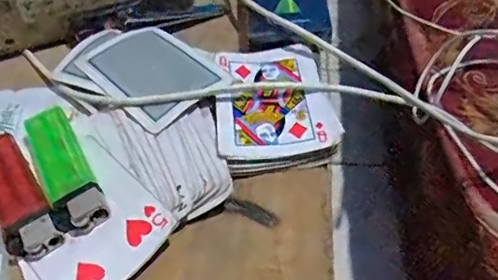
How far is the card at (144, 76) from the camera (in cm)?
30.7
